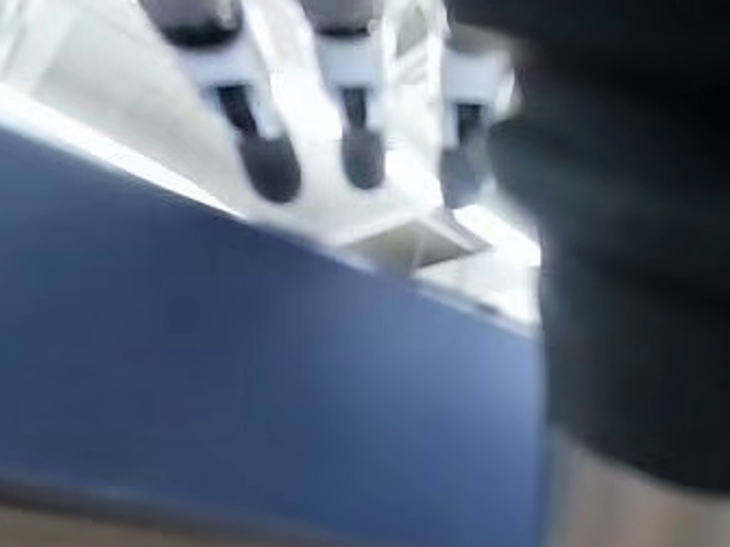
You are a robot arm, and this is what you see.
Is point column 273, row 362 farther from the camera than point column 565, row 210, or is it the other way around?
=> point column 273, row 362
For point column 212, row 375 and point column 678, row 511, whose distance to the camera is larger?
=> point column 212, row 375
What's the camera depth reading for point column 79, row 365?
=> about 8 cm
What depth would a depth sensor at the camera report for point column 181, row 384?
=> about 8 cm
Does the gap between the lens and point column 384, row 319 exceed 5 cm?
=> yes
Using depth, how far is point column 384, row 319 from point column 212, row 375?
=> about 2 cm
